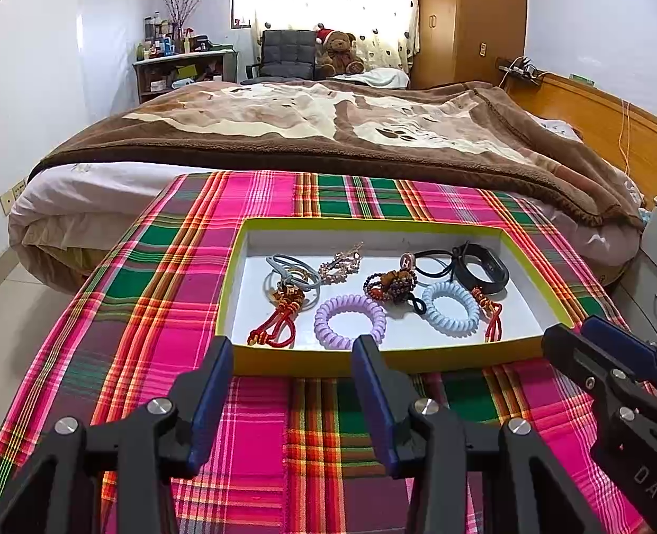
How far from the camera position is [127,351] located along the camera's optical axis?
0.197m

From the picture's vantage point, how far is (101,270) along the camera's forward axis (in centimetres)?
25.4

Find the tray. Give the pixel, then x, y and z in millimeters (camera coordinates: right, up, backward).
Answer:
(402, 362), at (48, -60, -198)

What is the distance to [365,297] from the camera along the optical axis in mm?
254

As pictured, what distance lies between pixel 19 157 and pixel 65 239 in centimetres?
98.3

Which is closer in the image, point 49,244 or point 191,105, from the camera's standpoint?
point 49,244

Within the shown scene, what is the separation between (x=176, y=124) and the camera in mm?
721

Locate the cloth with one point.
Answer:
(148, 319)

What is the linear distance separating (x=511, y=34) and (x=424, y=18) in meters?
0.730

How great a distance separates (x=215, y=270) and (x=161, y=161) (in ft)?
1.347

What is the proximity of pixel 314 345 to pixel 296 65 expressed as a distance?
2.456 meters

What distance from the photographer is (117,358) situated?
0.190 meters

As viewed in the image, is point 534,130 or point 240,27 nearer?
point 534,130

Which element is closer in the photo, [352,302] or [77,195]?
[352,302]

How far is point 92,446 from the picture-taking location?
0.057 meters

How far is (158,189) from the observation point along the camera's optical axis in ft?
1.683

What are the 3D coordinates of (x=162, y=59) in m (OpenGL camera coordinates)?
(-1.163, 1.521, -1.790)

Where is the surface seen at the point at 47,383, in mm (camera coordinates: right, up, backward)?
(-196, -87, -156)

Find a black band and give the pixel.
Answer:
(482, 269)

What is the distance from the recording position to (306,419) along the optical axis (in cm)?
18.1
